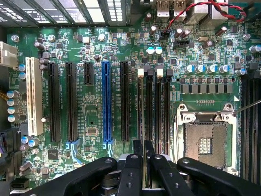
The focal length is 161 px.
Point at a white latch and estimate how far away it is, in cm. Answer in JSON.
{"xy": [140, 73], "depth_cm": 17.1}
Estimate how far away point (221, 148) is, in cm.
19.2
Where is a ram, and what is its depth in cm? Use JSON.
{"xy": [142, 110], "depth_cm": 18.2}
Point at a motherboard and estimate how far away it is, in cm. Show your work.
Location: (91, 106)
Endpoints: (8, 104), (242, 89)
Apparent span = √((242 - 8)² + (104 - 89)²) = 234 px
Actual span ≈ 27.3 cm
Depth = focal length · actual span / apparent span = 161 · 27.3 / 234 = 18.8 cm
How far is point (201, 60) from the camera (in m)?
0.189
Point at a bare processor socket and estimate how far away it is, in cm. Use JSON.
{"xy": [206, 142], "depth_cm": 19.1}
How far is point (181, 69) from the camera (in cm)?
18.9
